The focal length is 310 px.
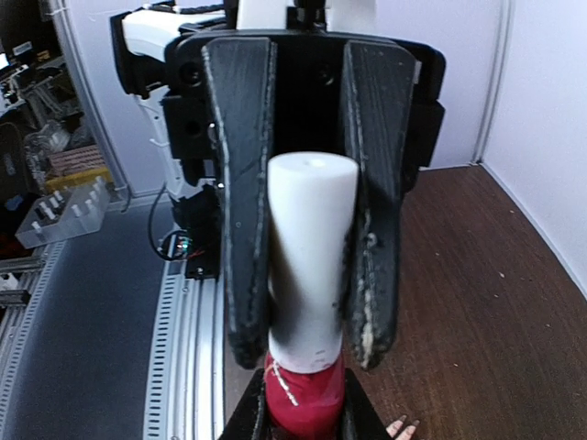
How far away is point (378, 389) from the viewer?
0.392 m

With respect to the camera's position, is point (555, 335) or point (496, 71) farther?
point (496, 71)

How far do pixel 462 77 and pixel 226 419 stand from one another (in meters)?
0.879

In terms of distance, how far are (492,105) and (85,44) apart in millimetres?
1017

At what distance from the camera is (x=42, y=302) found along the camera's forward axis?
20.55 inches

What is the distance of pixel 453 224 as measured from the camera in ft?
2.037

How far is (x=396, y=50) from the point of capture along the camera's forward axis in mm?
75

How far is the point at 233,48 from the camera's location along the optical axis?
7.1 cm

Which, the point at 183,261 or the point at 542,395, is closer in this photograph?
the point at 542,395

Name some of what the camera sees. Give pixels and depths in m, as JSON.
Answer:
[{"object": "small red polish bottle", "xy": [304, 403], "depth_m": 0.060}]

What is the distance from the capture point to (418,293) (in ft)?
1.656

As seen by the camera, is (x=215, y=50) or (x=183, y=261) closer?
(x=215, y=50)

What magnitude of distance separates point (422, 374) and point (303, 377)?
43.3 cm

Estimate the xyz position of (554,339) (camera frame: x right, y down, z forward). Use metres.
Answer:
(0.454, 0.215, 0.390)

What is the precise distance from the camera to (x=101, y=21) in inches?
18.57

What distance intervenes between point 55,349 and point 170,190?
1.315 feet

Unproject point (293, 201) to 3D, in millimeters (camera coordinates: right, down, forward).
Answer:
(-1, -3, 47)

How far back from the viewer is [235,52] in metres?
0.070
